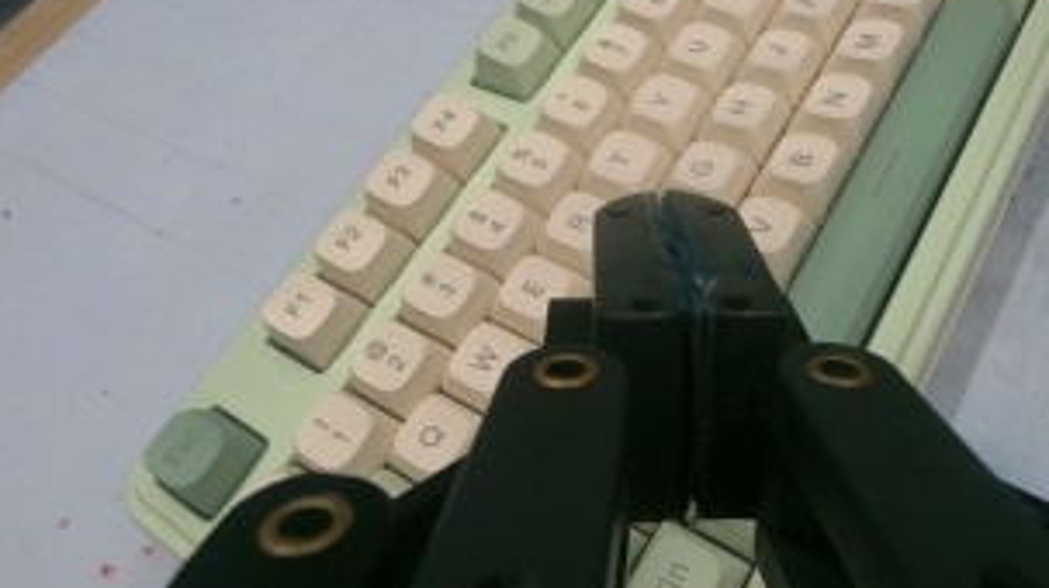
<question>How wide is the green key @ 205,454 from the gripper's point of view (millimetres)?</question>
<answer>About 19 mm across.</answer>
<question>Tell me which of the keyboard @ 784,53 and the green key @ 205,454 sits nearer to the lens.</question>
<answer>The green key is nearer the lens.</answer>
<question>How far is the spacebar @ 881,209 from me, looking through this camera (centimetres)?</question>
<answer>Somewhere near 15.4 cm.</answer>
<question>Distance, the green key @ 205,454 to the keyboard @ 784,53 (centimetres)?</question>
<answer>Best guess: 15.7 cm.</answer>
